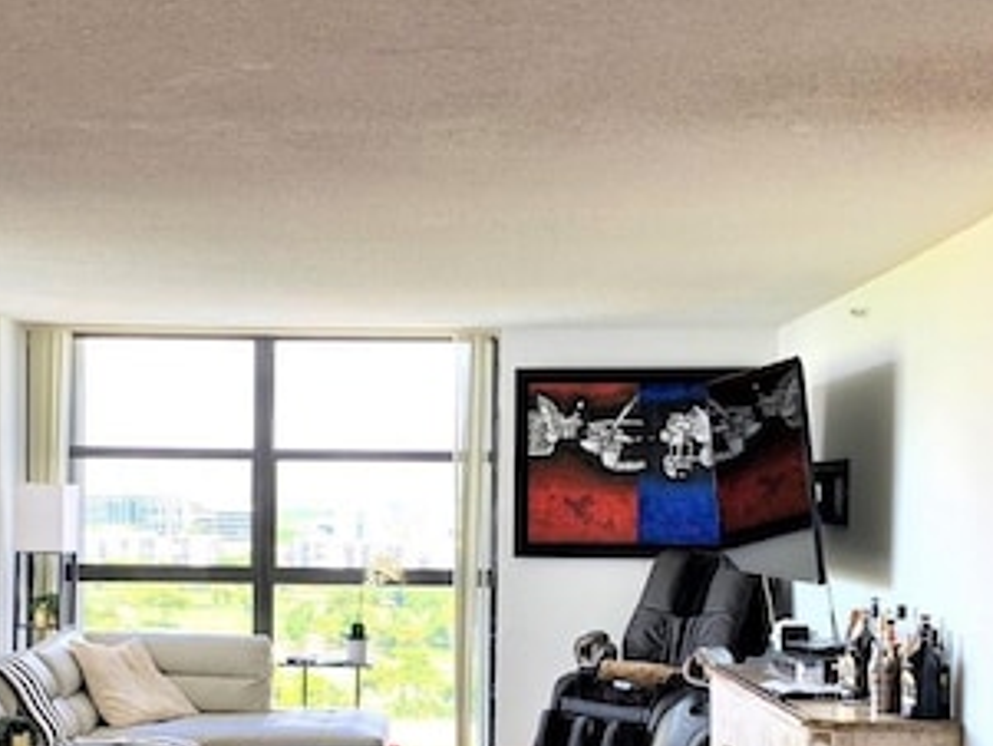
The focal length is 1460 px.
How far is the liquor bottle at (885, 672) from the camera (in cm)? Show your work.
Edges: (878, 618), (886, 715)
Physical span ≈ 33.8 cm
Span in pixels = √((886 - 878)² + (715 - 618)²) = 97 px
Depth = focal length × physical span / span in pixels = 1460 × 33.8 / 97 = 508.7 cm
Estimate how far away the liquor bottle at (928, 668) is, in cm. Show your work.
Edges: (927, 615), (927, 719)
Physical span ≈ 34.8 cm
Span in pixels = 719 - 615 = 104 px
Depth = focal length × physical span / span in pixels = 1460 × 34.8 / 104 = 488.5 cm
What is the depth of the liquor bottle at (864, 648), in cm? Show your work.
Edges: (875, 597), (864, 700)
Physical span ≈ 39.4 cm
Span in pixels = √((875 - 864)² + (700 - 597)²) = 104 px
Depth = focal length × physical span / span in pixels = 1460 × 39.4 / 104 = 553.1 cm
